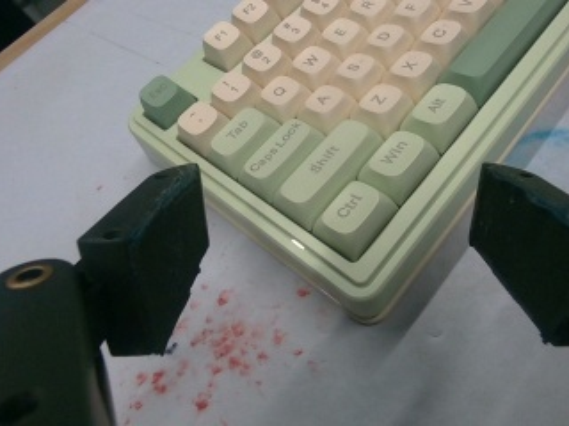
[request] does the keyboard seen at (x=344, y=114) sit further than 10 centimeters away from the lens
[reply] yes
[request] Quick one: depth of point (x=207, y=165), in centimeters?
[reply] Approximately 15.1 centimeters.
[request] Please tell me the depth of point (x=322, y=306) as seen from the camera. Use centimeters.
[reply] Close to 13.3 centimeters.
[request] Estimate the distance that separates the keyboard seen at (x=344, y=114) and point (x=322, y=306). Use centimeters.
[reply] That's roughly 7.0 centimeters.
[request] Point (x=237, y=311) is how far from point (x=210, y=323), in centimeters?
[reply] Roughly 1.1 centimeters in a straight line.
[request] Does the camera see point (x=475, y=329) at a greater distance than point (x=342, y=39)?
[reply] no
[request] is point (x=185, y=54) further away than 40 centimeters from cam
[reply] no
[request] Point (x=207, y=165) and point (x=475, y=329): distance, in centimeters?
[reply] About 11.0 centimeters, straight-line.
